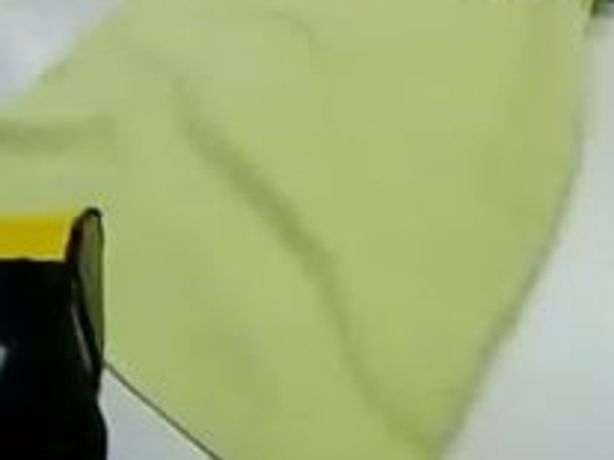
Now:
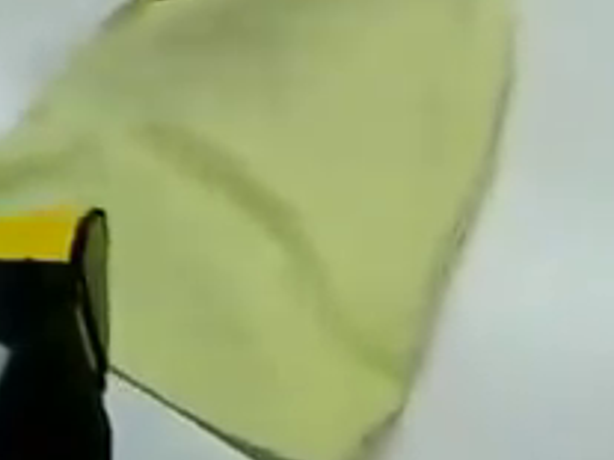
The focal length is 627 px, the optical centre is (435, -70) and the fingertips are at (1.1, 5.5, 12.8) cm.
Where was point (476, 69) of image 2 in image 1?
[545, 123]
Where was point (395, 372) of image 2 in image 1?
[427, 447]
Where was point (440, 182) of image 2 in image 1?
[497, 248]
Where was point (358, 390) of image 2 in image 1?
[385, 457]
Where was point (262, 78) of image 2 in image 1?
[306, 84]
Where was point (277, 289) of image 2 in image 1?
[305, 328]
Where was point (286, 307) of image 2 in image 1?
[314, 350]
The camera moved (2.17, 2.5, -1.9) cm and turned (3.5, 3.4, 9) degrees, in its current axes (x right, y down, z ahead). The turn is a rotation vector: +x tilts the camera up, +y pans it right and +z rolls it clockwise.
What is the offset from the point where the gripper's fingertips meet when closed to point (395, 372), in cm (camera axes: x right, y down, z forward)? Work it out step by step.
Same point in image 1: (427, 447)
Lens distortion: too large to triangulate
Estimated depth ~ 13.4 cm
Right of the camera ~ -1.0 cm
Down from the camera ~ 11.5 cm
From the fingertips = (right, down, depth) - fingertips = (-1.0, 11.5, 13.4) - (1.1, 5.5, 12.8) = (-2.1, 6.0, 0.6) cm
Would the fingertips close on that exact spot? no
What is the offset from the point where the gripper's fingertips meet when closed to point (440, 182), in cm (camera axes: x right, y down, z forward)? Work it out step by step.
Same point in image 1: (497, 248)
Lens distortion: too large to triangulate
Estimated depth ~ 18.8 cm
Right of the camera ~ 0.2 cm
Down from the camera ~ 8.0 cm
From the fingertips = (right, down, depth) - fingertips = (0.2, 8.0, 18.8) - (1.1, 5.5, 12.8) = (-0.9, 2.5, 6.0) cm
Would the fingertips close on that exact spot? no
